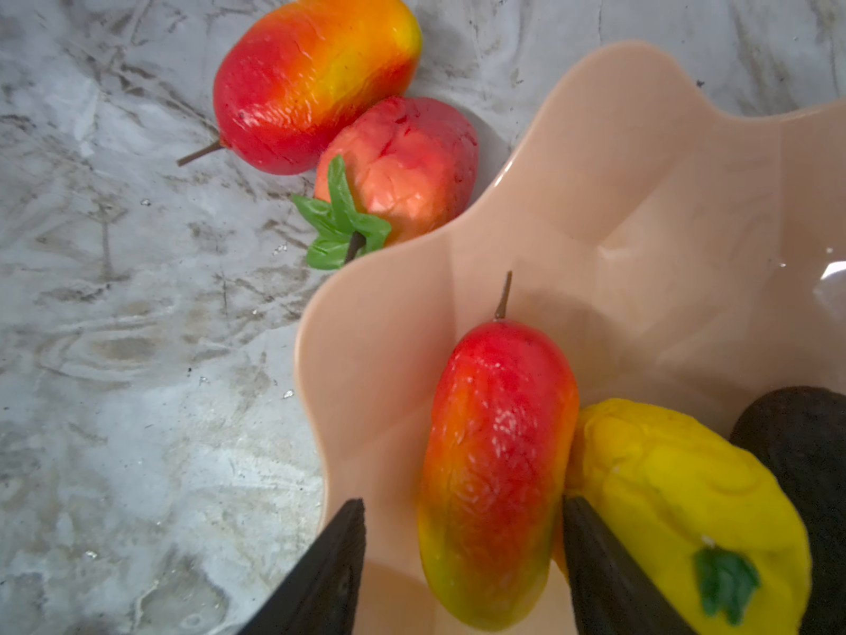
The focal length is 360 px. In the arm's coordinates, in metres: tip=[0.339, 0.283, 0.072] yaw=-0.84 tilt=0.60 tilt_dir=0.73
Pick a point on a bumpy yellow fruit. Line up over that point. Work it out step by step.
Bumpy yellow fruit: at (680, 494)
Going straight down, the gripper lands at: (468, 518)
Error right in the image ≈ 0.051 m
Error up in the image ≈ 0.009 m
Image right, in the arm's axes = (cos(yaw), sin(yaw)) = (cos(-0.84), sin(-0.84)) = (0.667, -0.745)
Image up, in the arm's axes = (-sin(yaw), cos(yaw)) = (0.745, 0.667)
Move = error right * image right + error up * image up = 0.051 * (0.667, -0.745) + 0.009 * (0.745, 0.667) = (0.041, -0.032) m
New position = tip + move = (0.339, 0.283) + (0.041, -0.032) = (0.380, 0.251) m
Length of the move = sqrt(0.041^2 + (-0.032)^2) = 0.052 m
Lined up already (within 0.02 m)? 0.052 >= 0.02, so no
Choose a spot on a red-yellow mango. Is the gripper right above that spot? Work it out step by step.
Red-yellow mango: at (496, 467)
Going straight down, the gripper lands at: (468, 518)
Error right in the image ≈ 0.006 m
Error up in the image ≈ 0.015 m
Image right, in the arm's axes = (cos(yaw), sin(yaw)) = (cos(-0.84), sin(-0.84)) = (0.667, -0.745)
Image up, in the arm's axes = (-sin(yaw), cos(yaw)) = (0.745, 0.667)
Move = error right * image right + error up * image up = 0.006 * (0.667, -0.745) + 0.015 * (0.745, 0.667) = (0.015, 0.006) m
New position = tip + move = (0.339, 0.283) + (0.015, 0.006) = (0.354, 0.289) m
Length of the move = sqrt(0.015^2 + 0.006^2) = 0.016 m
Lined up (within 0.02 m)? 0.016 < 0.02, so yes
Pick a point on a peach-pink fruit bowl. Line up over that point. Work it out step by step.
Peach-pink fruit bowl: at (653, 191)
Going straight down, the gripper lands at: (468, 518)
Error right in the image ≈ 0.060 m
Error up in the image ≈ 0.093 m
Image right, in the arm's axes = (cos(yaw), sin(yaw)) = (cos(-0.84), sin(-0.84)) = (0.667, -0.745)
Image up, in the arm's axes = (-sin(yaw), cos(yaw)) = (0.745, 0.667)
Move = error right * image right + error up * image up = 0.060 * (0.667, -0.745) + 0.093 * (0.745, 0.667) = (0.109, 0.017) m
New position = tip + move = (0.339, 0.283) + (0.109, 0.017) = (0.448, 0.300) m
Length of the move = sqrt(0.109^2 + 0.017^2) = 0.110 m
Lined up already (within 0.02 m)? 0.110 >= 0.02, so no
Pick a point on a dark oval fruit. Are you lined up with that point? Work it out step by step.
Dark oval fruit: at (833, 484)
Going straight down, the gripper lands at: (468, 518)
Error right in the image ≈ 0.108 m
Error up in the image ≈ 0.007 m
Image right, in the arm's axes = (cos(yaw), sin(yaw)) = (cos(-0.84), sin(-0.84)) = (0.667, -0.745)
Image up, in the arm's axes = (-sin(yaw), cos(yaw)) = (0.745, 0.667)
Move = error right * image right + error up * image up = 0.108 * (0.667, -0.745) + 0.007 * (0.745, 0.667) = (0.077, -0.076) m
New position = tip + move = (0.339, 0.283) + (0.077, -0.076) = (0.416, 0.207) m
Length of the move = sqrt(0.077^2 + (-0.076)^2) = 0.108 m
Lined up (within 0.02 m)? 0.108 >= 0.02, so no
